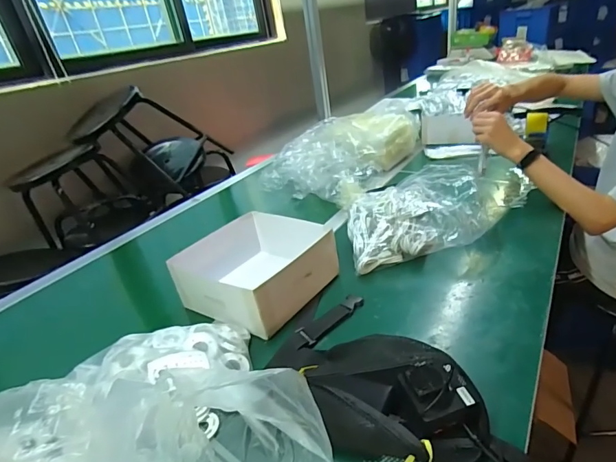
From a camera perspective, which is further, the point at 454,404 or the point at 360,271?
the point at 360,271

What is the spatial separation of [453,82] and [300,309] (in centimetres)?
174.3

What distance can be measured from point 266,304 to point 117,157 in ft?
4.684

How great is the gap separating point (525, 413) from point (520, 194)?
2.073ft

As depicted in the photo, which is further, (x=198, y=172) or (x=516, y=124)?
(x=198, y=172)

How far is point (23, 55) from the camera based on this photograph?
1.835 meters

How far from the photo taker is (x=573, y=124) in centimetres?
135.2

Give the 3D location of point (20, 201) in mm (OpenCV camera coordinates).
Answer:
(-1160, -111, 1848)

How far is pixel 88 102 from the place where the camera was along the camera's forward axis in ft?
6.682

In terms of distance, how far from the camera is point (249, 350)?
2.010 ft

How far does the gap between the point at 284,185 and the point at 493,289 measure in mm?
643

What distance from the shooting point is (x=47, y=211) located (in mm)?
1752

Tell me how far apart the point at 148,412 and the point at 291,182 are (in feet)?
2.643

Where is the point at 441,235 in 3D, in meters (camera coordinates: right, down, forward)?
(0.280, 0.010, 0.814)

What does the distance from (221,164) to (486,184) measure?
1474mm

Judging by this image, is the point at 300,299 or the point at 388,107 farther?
the point at 388,107

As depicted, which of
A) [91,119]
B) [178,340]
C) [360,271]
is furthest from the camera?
[91,119]

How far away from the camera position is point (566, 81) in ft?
3.579

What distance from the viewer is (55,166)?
1.573 m

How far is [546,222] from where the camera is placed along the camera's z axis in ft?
2.585

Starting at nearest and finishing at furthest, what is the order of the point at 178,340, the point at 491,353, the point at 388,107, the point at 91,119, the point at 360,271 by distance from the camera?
the point at 491,353 < the point at 178,340 < the point at 360,271 < the point at 388,107 < the point at 91,119

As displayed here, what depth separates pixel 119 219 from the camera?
1.951 m

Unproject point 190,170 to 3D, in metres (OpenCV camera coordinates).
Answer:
(-0.503, -0.260, 1.897)
